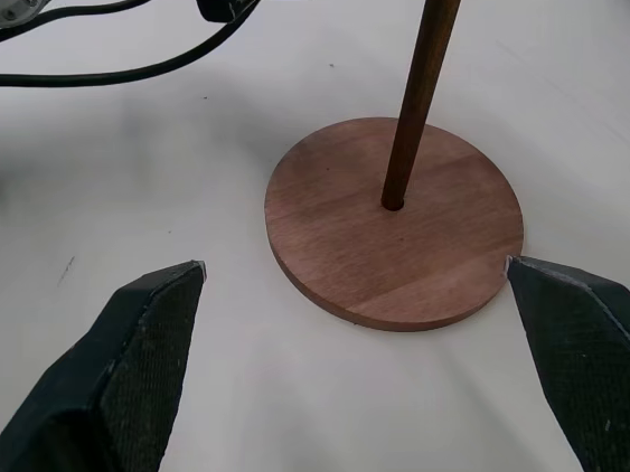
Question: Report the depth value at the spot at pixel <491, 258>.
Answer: 22.6 cm.

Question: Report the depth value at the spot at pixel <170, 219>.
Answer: 24.3 cm.

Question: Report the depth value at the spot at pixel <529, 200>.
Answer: 26.4 cm.

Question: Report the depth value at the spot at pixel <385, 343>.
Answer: 20.7 cm.

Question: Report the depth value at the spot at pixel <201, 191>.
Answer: 25.5 cm.

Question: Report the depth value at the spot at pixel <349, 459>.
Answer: 17.5 cm.

